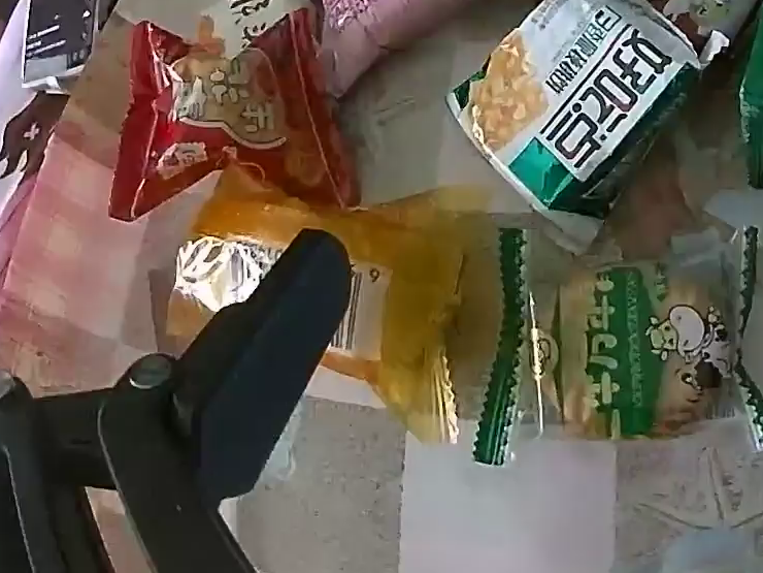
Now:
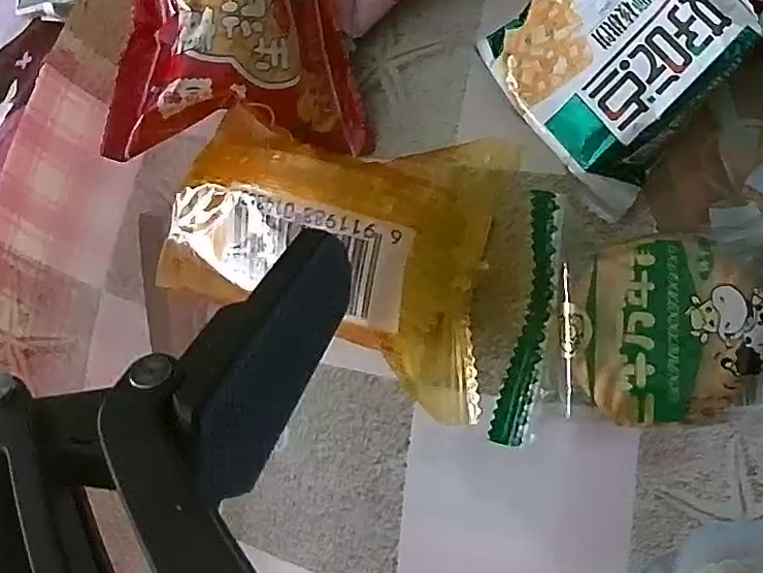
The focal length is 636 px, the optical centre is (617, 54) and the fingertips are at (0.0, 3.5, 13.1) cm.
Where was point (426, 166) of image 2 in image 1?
[403, 211]
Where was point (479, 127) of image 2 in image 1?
[453, 173]
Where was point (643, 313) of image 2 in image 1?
[605, 335]
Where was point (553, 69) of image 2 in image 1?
[513, 116]
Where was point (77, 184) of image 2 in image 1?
[89, 244]
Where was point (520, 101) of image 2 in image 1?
[485, 147]
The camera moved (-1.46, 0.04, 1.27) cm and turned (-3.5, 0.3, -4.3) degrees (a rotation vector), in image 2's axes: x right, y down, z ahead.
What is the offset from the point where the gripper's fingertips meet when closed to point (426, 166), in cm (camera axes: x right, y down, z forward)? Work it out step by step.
In image 1: (403, 211)
Lens distortion: too large to triangulate
Depth by eye ~ 15.2 cm
Right of the camera ~ -4.8 cm
Down from the camera ~ 2.8 cm
Offset = (right, down, depth) - fingertips = (-4.8, 2.8, 15.2) - (0.0, 3.5, 13.1) = (-4.8, -0.7, 2.1) cm
Would closing now pinch that exact spot? no
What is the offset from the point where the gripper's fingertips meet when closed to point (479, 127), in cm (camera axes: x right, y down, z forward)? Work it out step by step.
In image 1: (453, 173)
Lens distortion: too large to triangulate
Depth by eye ~ 19.0 cm
Right of the camera = (x - centre x) * depth / focal length = (479 - 617) * 19.0 / 636 = -4.1 cm
Down from the camera = (y - centre y) * depth / focal length = (127 - 54) * 19.0 / 636 = 2.2 cm
Offset = (right, down, depth) - fingertips = (-4.1, 2.2, 19.0) - (0.0, 3.5, 13.1) = (-4.1, -1.3, 5.9) cm
Would closing now pinch that exact spot? no
